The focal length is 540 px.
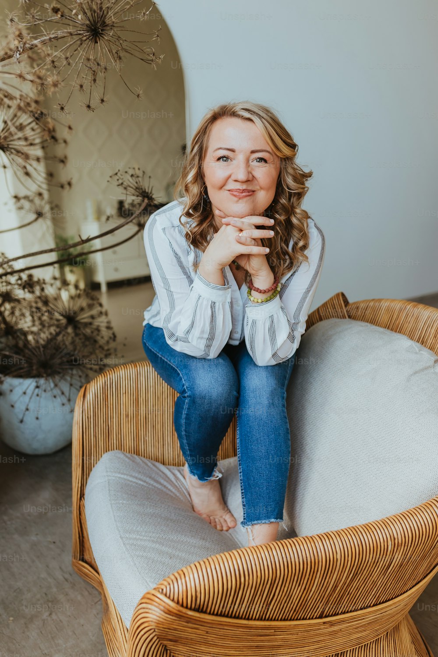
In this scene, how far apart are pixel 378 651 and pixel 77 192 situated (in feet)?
5.83

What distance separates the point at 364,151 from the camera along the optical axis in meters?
2.92

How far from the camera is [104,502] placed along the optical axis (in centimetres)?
123

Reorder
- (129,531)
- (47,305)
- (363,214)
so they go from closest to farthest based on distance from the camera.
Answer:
(129,531) → (47,305) → (363,214)

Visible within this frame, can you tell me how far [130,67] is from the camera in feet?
6.11

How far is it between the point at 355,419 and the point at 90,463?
70 centimetres

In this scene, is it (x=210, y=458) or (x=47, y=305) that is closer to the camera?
(x=210, y=458)

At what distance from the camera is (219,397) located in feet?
3.95

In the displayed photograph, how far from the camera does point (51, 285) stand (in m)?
2.13

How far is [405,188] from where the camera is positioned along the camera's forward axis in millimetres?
3223

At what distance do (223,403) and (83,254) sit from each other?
1.20 metres

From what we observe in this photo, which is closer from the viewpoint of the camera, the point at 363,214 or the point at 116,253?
the point at 116,253

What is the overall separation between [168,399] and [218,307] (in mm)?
412

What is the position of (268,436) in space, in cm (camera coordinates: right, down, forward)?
(11, 23, 116)

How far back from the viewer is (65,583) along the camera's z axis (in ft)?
4.95

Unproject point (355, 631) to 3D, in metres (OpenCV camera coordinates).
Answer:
(0.25, 0.56, 0.98)

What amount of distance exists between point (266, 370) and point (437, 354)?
45 cm

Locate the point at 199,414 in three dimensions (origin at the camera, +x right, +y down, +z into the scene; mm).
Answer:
(-43, 194, 1210)

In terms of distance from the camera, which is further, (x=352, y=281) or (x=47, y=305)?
(x=352, y=281)

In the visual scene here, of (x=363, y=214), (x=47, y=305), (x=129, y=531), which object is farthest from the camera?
(x=363, y=214)

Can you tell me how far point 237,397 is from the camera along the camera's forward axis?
1.25 metres

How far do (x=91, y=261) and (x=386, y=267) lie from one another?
1.94 meters

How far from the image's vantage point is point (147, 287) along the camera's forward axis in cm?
231
